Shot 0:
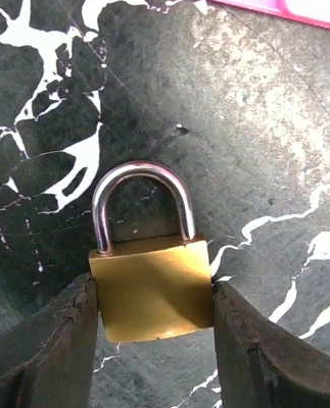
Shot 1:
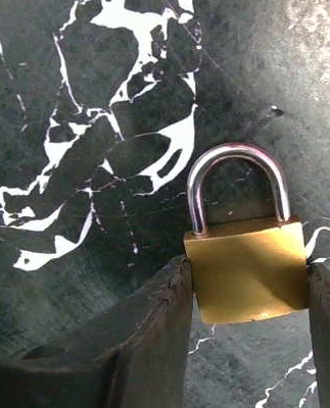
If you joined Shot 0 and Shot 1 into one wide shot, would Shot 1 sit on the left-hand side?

yes

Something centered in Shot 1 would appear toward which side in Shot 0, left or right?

left

